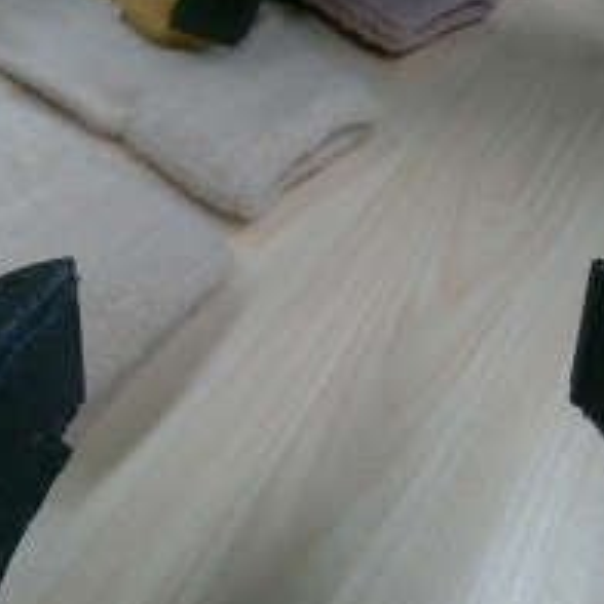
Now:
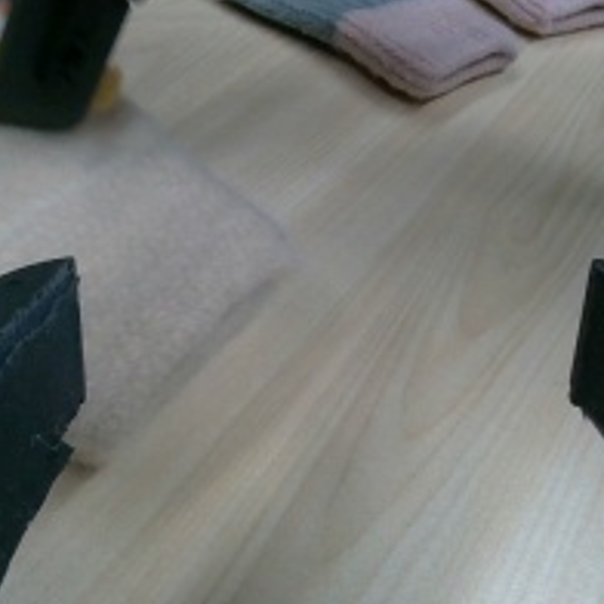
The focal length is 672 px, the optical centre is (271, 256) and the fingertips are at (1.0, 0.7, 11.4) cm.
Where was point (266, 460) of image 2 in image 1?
[238, 442]
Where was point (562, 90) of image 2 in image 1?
[545, 38]
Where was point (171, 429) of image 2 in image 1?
[134, 413]
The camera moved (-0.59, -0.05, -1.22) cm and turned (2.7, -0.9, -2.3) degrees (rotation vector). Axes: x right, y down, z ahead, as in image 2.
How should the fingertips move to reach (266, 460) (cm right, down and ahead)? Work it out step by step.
Match in image 1: (238, 442)
Lens distortion: small
Without the rotation = (238, 442) rotated by (-2.7, 0.9, 2.3) degrees = (240, 475)
Disparity in x = 240 - 266 = -26 px
Pixels from centre = 240 - 271 = -31 px
Depth = (focal length × move right - pixels from centre × move ahead) / disparity = (672 × (-0.59) - (-31) × (-1.22)) / (-26) = (-396.48 - 37.82) / (-26) = -434.3 / (-26) = 16.7 cm
Right of the camera = (x - centre x) × depth / focal length = (266 - 271) × 16.7 / 672 = -0.1 cm
Down from the camera = (y - centre y) × depth / focal length = (460 - 256) × 16.7 / 672 = 5.1 cm
Offset = (right, down, depth) - fingertips = (-0.1, 5.1, 16.7) - (1.0, 0.7, 11.4) = (-1.1, 4.4, 5.3) cm
Is that point where the fingertips would close? no
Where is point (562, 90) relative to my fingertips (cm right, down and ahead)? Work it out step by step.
Match in image 1: (545, 38)
Lens distortion: small
Without the rotation = (545, 38) rotated by (-2.7, 0.9, 2.3) degrees = (561, 82)
Disparity in y = 82 - 90 = -8 px, too small to triangulate
Estimated depth ≈ 31.1 cm
Right of the camera = (x - centre x) × depth / focal length = (562 - 271) × 31.1 / 672 = 13.5 cm
Down from the camera = (y - centre y) × depth / focal length = (90 - 256) × 31.1 / 672 = -7.7 cm
Offset = (right, down, depth) - fingertips = (13.5, -7.7, 31.1) - (1.0, 0.7, 11.4) = (12.5, -8.4, 19.7) cm
Is that point where the fingertips would close? no
